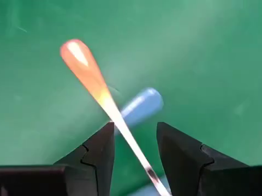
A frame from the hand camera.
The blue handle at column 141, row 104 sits fourteen centimetres from the camera.
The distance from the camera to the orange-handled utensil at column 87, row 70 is fourteen centimetres.
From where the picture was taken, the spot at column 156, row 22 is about fifteen centimetres away.
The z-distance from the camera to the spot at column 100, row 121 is fourteen centimetres.
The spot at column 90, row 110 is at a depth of fourteen centimetres.
